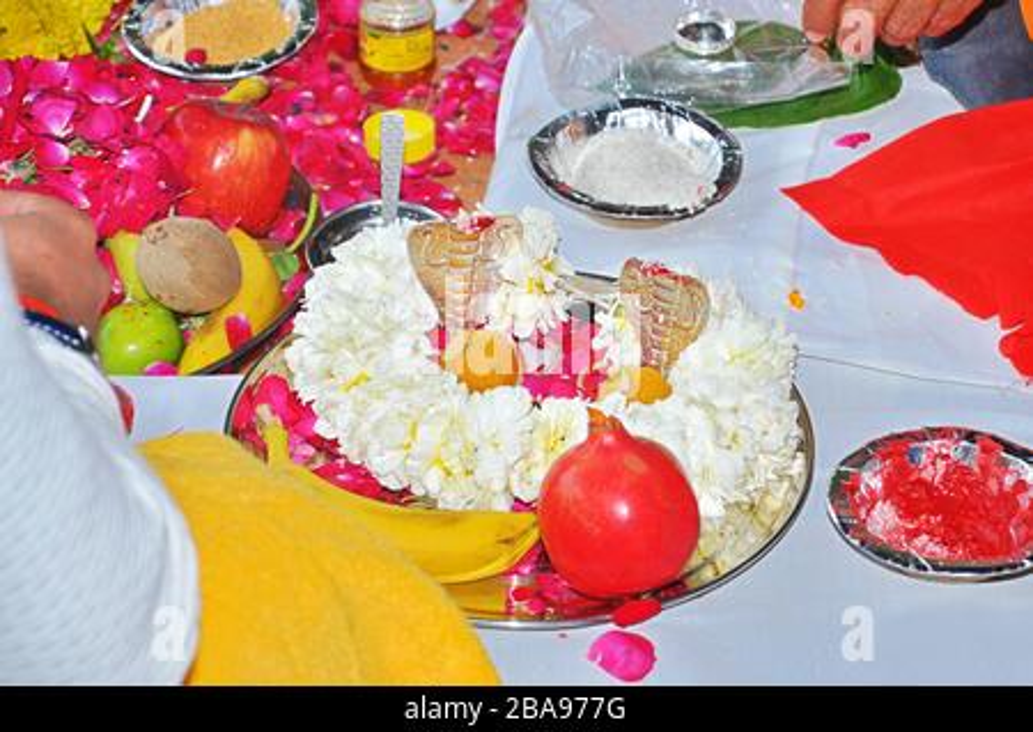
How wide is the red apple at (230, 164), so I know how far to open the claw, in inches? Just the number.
3.1
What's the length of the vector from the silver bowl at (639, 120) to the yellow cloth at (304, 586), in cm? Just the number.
61.5
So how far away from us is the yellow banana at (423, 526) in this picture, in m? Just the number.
1.108
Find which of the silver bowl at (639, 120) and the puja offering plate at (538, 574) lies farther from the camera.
silver bowl
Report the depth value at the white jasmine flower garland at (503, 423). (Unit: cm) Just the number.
111.3
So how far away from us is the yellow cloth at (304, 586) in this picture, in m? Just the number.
0.917
